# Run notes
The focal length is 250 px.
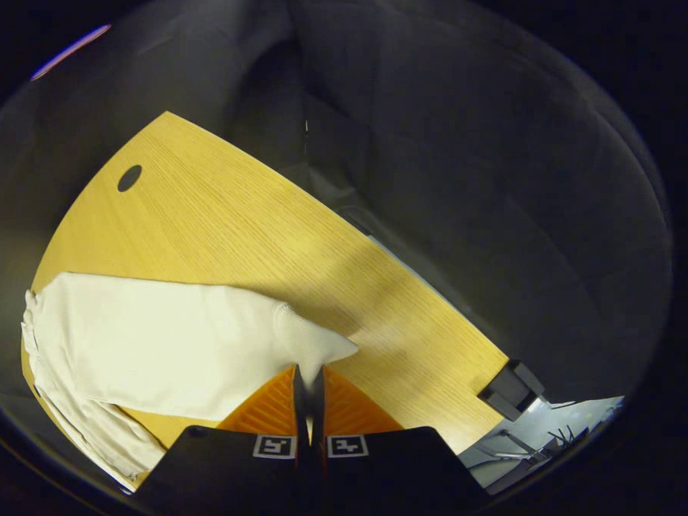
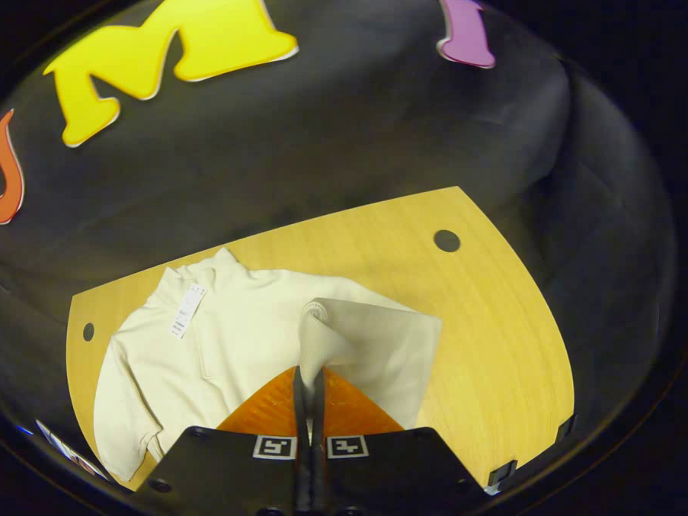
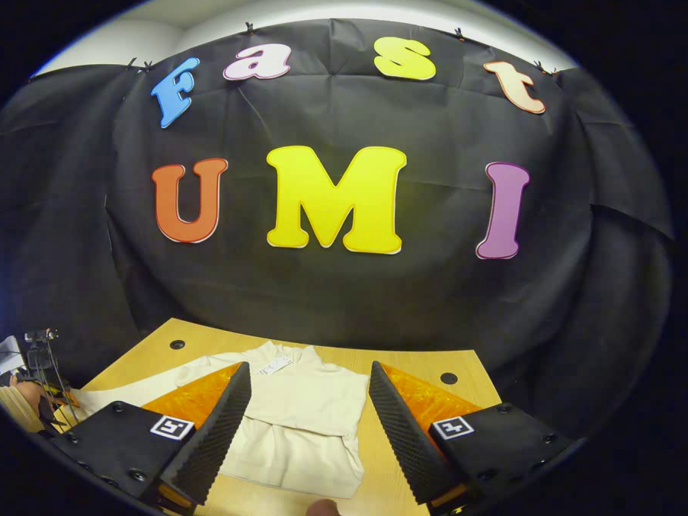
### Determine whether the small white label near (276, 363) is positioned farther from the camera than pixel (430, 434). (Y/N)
Y.

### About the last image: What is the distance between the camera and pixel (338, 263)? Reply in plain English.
From where the picture was taken, pixel (338, 263) is about 26.9 inches away.

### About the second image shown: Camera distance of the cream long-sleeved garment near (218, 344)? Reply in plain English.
The range from the camera to the cream long-sleeved garment near (218, 344) is 13.4 inches.

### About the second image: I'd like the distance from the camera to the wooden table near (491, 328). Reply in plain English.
The camera is separated from the wooden table near (491, 328) by 14.1 inches.

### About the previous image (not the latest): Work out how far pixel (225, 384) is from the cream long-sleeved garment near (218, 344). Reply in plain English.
Measured point to point, pixel (225, 384) and the cream long-sleeved garment near (218, 344) are 3.1 inches apart.

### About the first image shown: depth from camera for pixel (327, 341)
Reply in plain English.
Along the camera's viewing axis, pixel (327, 341) is 6.2 inches out.

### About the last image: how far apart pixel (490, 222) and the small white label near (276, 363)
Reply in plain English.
The small white label near (276, 363) lies at a distance from pixel (490, 222) of about 30.7 inches.

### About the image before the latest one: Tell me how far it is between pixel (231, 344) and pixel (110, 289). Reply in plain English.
Pixel (231, 344) and pixel (110, 289) are 16.3 inches apart.

